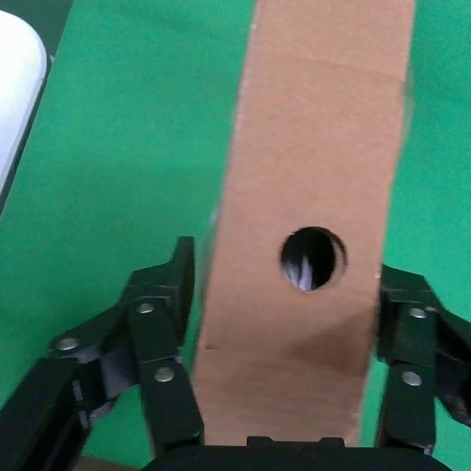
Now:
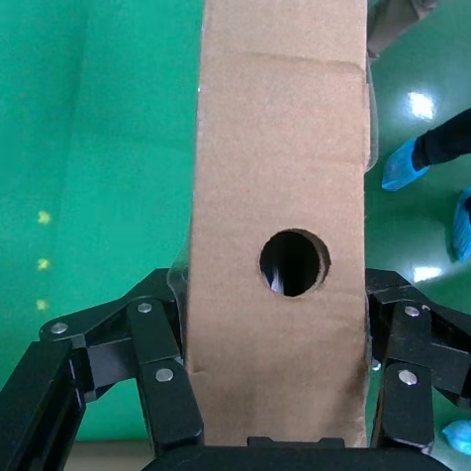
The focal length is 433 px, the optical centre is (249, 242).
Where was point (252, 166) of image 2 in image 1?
moved
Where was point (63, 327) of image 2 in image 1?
on the gripper
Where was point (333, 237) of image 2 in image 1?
moved
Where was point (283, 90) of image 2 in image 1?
moved
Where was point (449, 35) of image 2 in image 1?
out of view
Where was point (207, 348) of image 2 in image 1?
moved
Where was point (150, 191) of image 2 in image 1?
[451, 174]
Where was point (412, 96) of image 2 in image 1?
out of view
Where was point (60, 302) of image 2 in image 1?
hidden
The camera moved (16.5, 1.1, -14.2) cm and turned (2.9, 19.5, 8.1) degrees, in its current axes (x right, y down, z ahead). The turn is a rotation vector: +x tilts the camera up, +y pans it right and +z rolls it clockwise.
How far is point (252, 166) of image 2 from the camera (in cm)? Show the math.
Match in image 1: it moved, so can't triangulate
Depth ≈ 11.8 cm
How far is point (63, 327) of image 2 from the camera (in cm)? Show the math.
Match in image 1: it moves with the camera, so can't triangulate
Depth ≈ 10.7 cm
